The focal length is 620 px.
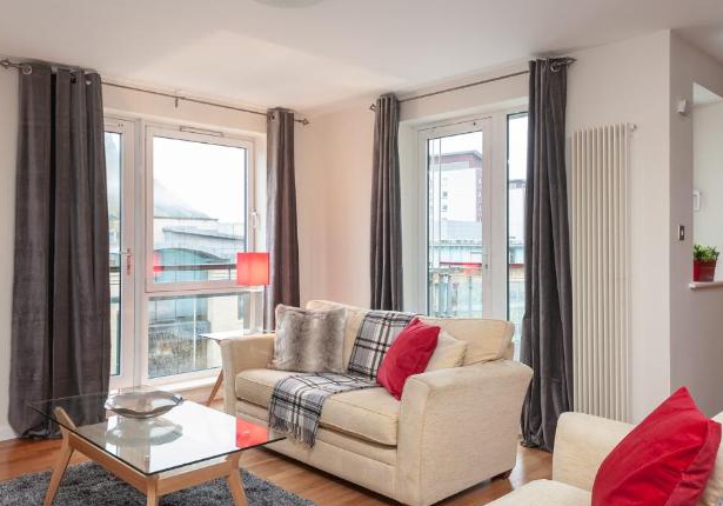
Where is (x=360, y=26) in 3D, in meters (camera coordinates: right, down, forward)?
(-0.01, -1.26, 3.50)

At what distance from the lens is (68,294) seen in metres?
4.00

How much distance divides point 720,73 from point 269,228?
3474 millimetres

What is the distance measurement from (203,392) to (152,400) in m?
2.03

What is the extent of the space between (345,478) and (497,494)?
0.77m

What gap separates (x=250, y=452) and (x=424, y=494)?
1.32 meters

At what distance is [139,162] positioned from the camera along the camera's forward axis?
15.6 ft

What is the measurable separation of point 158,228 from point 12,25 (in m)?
1.91

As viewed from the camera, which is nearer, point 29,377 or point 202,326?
point 29,377

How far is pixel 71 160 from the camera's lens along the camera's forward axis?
158 inches

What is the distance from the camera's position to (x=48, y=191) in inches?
155

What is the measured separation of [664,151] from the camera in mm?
3615

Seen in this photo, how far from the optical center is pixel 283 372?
3.79m

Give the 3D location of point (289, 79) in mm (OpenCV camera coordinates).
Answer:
(-540, -1282, 4604)

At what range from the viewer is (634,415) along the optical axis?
3.72 m

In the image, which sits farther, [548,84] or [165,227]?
[165,227]

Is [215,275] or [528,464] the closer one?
[528,464]

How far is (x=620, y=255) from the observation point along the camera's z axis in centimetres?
378

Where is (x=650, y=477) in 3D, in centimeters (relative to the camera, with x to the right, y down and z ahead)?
(66, 51, 144)

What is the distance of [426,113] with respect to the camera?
486 centimetres

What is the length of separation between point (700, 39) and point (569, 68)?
71 centimetres
